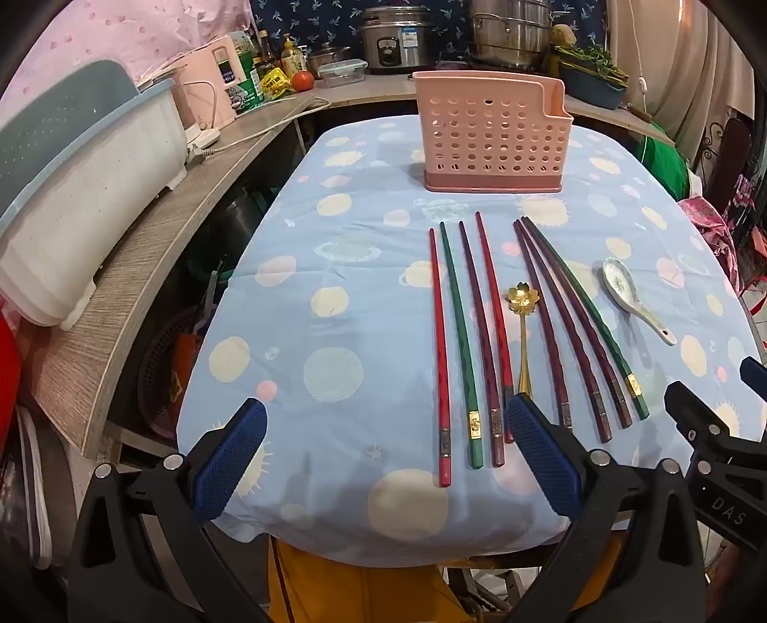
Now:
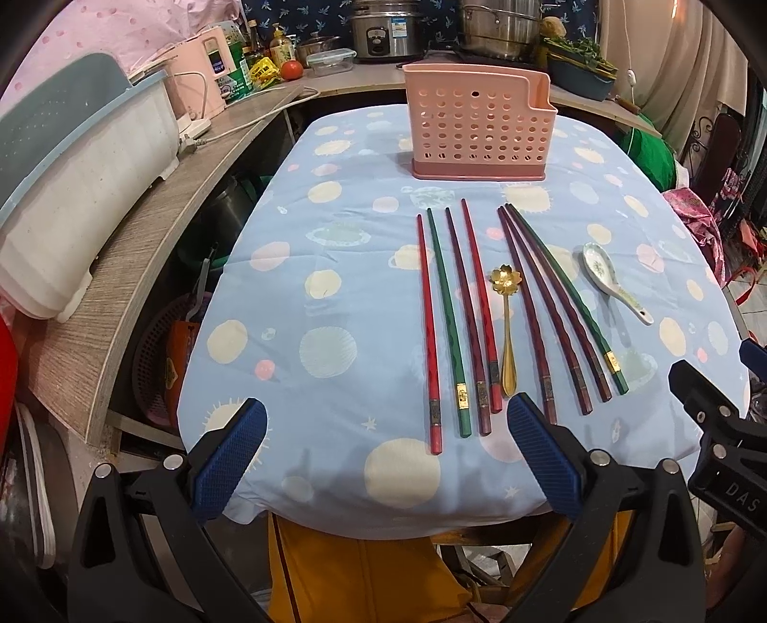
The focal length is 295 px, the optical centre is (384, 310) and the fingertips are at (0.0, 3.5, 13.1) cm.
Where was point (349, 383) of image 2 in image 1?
[354, 408]
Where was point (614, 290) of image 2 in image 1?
[635, 308]
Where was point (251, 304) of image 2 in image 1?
[255, 321]
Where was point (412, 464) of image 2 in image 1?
[418, 496]
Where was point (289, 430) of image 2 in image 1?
[290, 453]
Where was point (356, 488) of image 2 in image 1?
[359, 518]
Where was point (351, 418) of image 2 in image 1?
[355, 445]
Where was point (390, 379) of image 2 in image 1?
[398, 404]
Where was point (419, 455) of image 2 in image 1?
[427, 486]
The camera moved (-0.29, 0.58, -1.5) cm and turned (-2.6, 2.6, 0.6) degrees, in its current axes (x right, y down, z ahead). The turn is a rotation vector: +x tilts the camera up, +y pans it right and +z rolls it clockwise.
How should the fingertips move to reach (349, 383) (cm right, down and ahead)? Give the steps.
Match in image 1: (354, 408)
Lens distortion: too large to triangulate
Depth by eye ≈ 22.1 cm
Right of the camera ≈ -2.7 cm
Down from the camera ≈ 5.6 cm
From the fingertips = (right, down, depth) − fingertips = (-2.7, 5.6, 22.1) − (0.0, 3.5, 13.1) = (-2.7, 2.1, 9.0) cm
Would closing now pinch that exact spot? no
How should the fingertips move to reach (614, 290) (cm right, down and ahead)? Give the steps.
Match in image 1: (635, 308)
Lens distortion: too large to triangulate
Depth by eye ≈ 21.9 cm
Right of the camera ≈ 22.0 cm
Down from the camera ≈ -1.9 cm
From the fingertips = (right, down, depth) − fingertips = (22.0, -1.9, 21.9) − (0.0, 3.5, 13.1) = (22.0, -5.4, 8.8) cm
Would closing now pinch that exact spot? no
